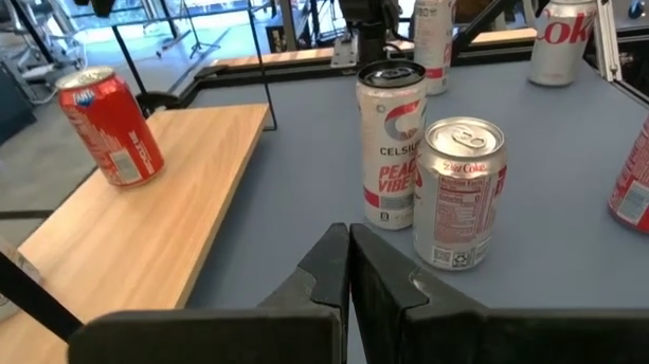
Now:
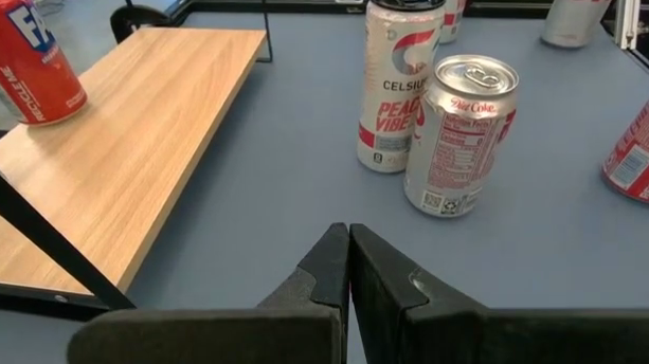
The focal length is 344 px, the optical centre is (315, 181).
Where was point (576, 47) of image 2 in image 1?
[564, 84]
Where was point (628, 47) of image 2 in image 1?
[614, 78]
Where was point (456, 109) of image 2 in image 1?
[450, 171]
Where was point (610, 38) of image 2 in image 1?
[595, 72]
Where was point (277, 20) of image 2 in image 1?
[279, 89]
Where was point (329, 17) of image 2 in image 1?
[326, 81]
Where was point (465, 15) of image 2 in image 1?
[453, 65]
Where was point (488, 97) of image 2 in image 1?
[478, 158]
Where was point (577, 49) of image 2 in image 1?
[565, 86]
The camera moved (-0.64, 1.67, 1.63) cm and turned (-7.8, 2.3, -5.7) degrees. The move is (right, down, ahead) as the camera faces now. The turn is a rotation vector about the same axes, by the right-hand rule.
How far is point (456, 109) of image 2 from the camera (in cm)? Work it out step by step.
Match in image 1: (450, 171)
Lens distortion: small
Without the rotation = (450, 171) rotated by (7.8, -2.3, 5.7) degrees = (438, 137)
Disparity in y = 137 - 109 = 28 px
Pixels from centre = 137 - 181 = -44 px
Depth = (focal length * move down - pixels from centre * move ahead) / disparity = (344 * 1.67 - (-44) * 1.63) / 28 = (574.48 - (-71.72)) / 28 = 646.2 / 28 = 23.1 cm
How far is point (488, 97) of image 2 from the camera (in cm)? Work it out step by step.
Match in image 1: (478, 158)
Lens distortion: small
Without the rotation = (478, 158) rotated by (7.8, -2.3, 5.7) degrees = (468, 127)
Disparity in y = 127 - 97 = 30 px
Pixels from centre = 127 - 181 = -54 px
Depth = (focal length * move down - pixels from centre * move ahead) / disparity = (344 * 1.67 - (-54) * 1.63) / 30 = (574.48 - (-88.02)) / 30 = 662.5 / 30 = 22.1 cm
